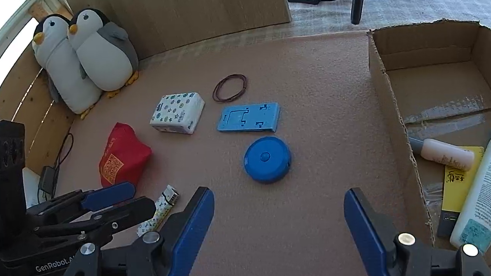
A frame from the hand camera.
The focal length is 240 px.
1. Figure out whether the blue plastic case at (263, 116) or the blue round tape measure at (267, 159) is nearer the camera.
the blue round tape measure
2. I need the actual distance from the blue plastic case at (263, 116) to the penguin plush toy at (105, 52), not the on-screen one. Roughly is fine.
approximately 15 inches
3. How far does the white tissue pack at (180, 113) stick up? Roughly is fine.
approximately 1 inch
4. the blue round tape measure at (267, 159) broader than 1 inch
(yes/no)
yes
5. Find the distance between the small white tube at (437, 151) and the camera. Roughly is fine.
approximately 7 inches
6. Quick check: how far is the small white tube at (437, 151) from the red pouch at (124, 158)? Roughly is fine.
approximately 14 inches
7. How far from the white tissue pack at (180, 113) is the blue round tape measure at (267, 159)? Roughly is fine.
approximately 6 inches
